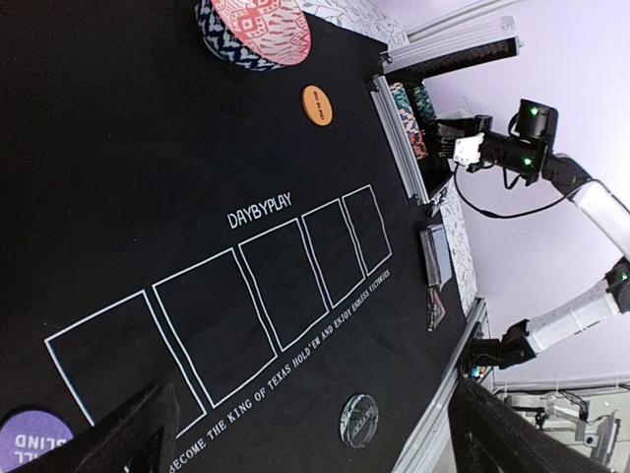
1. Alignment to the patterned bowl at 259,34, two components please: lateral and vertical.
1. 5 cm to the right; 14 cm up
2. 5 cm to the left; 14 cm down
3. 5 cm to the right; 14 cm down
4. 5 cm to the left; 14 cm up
4
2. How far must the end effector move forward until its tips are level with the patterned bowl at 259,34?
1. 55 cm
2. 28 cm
2
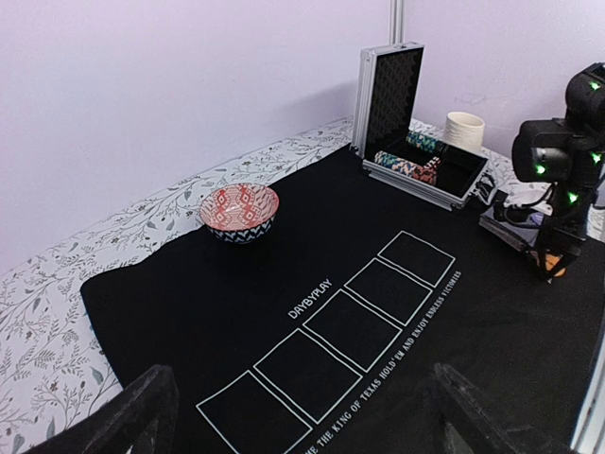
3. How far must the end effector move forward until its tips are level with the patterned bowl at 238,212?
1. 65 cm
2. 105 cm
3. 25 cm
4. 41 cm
4
